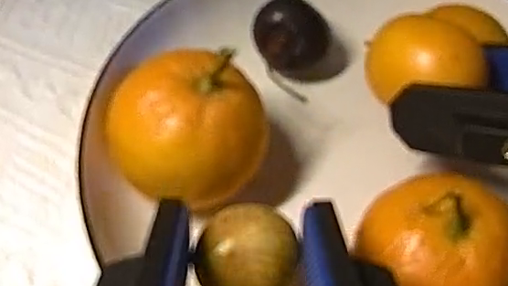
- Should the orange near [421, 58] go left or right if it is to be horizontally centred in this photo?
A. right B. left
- B. left
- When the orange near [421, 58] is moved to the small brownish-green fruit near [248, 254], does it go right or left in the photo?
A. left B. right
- A. left
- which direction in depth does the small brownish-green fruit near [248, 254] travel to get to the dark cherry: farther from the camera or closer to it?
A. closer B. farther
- B. farther
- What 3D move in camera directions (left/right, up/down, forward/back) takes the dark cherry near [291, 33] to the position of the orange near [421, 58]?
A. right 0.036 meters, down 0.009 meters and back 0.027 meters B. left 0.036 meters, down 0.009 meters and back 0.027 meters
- A. right 0.036 meters, down 0.009 meters and back 0.027 meters
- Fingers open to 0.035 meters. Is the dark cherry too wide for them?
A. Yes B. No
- B. No
